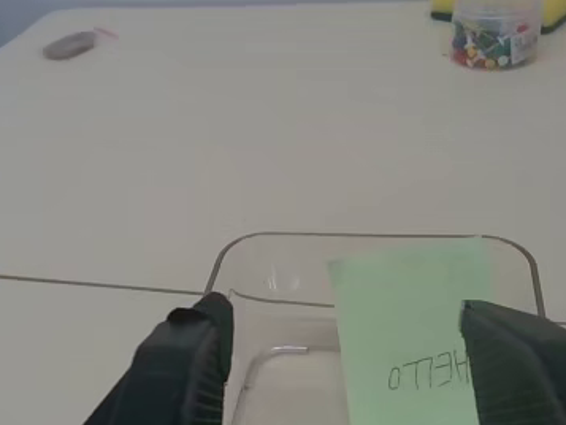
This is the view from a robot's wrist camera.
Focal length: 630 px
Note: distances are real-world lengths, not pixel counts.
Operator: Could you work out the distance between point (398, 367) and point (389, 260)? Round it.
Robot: 4 centimeters
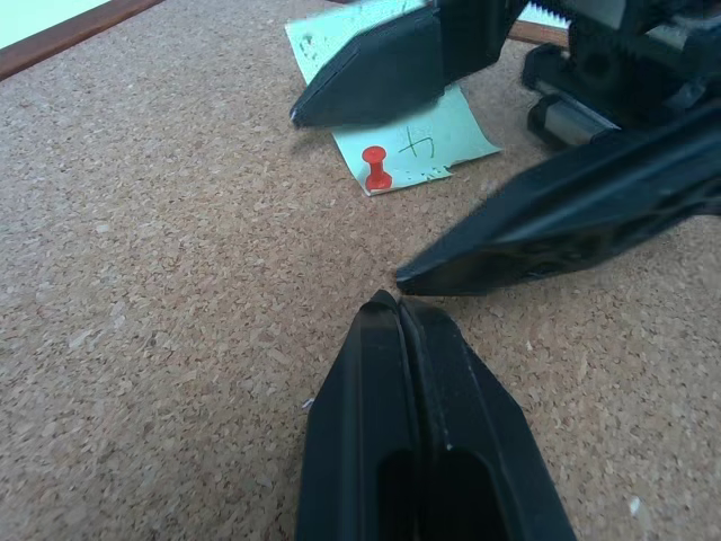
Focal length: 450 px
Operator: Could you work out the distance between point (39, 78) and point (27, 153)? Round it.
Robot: 5 centimeters
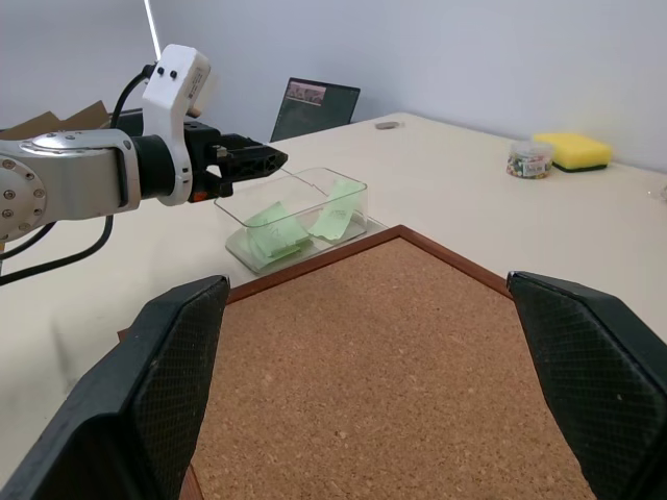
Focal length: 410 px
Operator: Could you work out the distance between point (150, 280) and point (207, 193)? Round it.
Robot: 14 centimeters
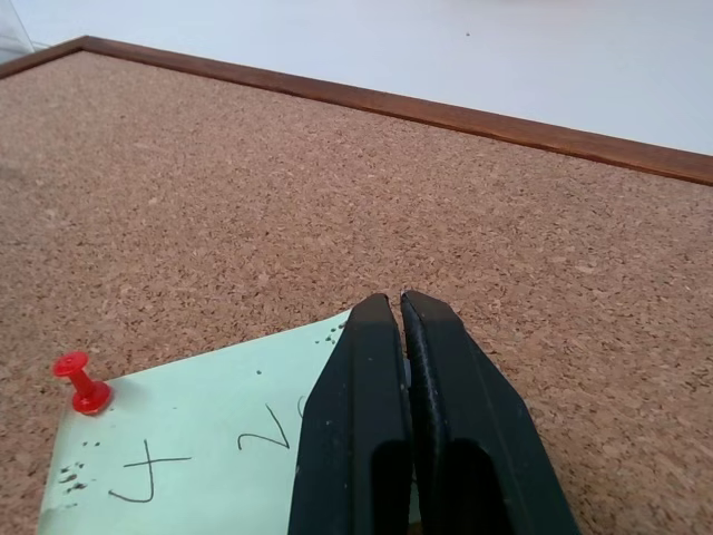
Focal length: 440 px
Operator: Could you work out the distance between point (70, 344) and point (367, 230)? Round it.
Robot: 9 centimeters
